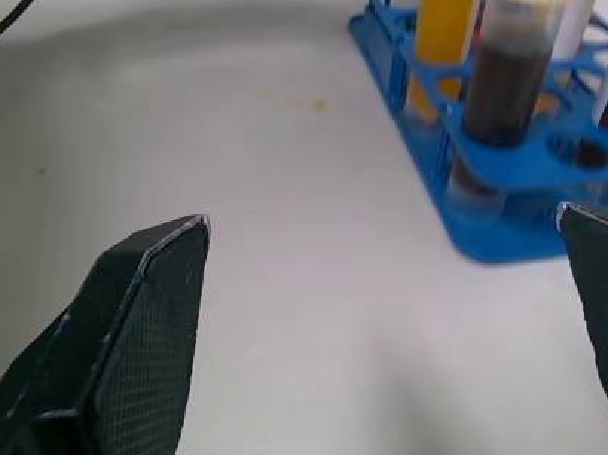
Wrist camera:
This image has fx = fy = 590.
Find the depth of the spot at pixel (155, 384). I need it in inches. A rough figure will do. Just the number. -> 3
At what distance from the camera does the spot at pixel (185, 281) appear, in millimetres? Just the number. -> 89
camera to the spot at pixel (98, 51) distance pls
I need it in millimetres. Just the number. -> 371
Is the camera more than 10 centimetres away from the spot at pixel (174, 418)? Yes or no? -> no
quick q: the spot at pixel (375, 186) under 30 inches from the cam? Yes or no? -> yes
